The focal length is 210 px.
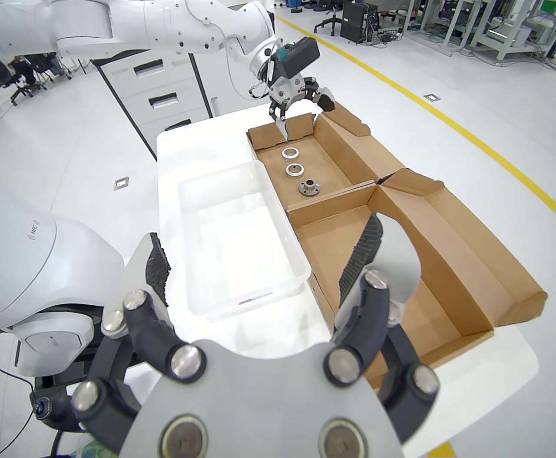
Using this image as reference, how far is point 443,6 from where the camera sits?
9.129 ft

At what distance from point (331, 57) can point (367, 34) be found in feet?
2.612

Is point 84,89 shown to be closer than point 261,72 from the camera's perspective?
No

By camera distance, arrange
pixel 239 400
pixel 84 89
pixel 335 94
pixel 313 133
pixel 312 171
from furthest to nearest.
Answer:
1. pixel 84 89
2. pixel 335 94
3. pixel 313 133
4. pixel 312 171
5. pixel 239 400

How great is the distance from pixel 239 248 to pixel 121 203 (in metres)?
1.387

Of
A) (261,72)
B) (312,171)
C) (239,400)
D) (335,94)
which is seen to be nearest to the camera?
(239,400)

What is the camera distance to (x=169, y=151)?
2.295 ft

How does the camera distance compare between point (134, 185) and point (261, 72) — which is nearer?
point (261, 72)

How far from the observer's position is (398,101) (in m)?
1.945

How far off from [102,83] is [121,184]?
246.6cm

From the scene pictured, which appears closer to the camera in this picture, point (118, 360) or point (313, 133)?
point (118, 360)

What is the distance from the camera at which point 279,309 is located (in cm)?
38.9

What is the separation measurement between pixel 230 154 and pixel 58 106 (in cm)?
359.6

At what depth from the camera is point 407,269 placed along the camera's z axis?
76 mm

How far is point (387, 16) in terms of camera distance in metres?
3.362

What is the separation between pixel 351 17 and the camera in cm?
277.0

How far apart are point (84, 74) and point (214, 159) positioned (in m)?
4.502

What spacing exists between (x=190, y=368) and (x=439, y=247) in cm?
45.7

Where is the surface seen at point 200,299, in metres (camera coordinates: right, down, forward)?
(-0.128, 0.146, 0.388)

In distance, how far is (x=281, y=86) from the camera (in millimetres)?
425

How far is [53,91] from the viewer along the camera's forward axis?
10.048 feet

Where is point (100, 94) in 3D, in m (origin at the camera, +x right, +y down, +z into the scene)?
(-2.188, -1.650, 2.631)

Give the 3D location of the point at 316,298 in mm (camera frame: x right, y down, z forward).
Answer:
(88, 147, 390)
